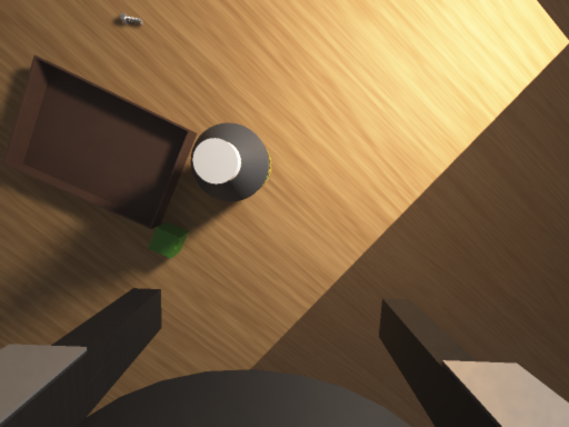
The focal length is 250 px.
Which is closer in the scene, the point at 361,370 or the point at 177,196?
the point at 177,196

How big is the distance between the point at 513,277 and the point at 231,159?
5.269 feet

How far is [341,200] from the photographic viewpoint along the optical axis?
33.5 cm

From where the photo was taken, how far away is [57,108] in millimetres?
305

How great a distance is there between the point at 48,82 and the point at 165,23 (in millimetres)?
159

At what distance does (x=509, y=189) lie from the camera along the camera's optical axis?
3.742ft

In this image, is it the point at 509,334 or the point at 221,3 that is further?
the point at 509,334

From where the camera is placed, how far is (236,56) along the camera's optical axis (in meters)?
0.30

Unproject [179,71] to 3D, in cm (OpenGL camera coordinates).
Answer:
(-12.9, 17.4, -30.4)

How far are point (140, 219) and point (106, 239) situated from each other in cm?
6.7

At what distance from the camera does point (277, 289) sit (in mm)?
355

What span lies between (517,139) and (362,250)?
125.4cm

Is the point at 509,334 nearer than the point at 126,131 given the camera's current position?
No

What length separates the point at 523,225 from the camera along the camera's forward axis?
3.844 feet

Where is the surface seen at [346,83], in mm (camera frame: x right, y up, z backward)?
(77, 162, -310)

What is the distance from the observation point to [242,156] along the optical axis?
187 millimetres

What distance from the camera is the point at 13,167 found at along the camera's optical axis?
295mm
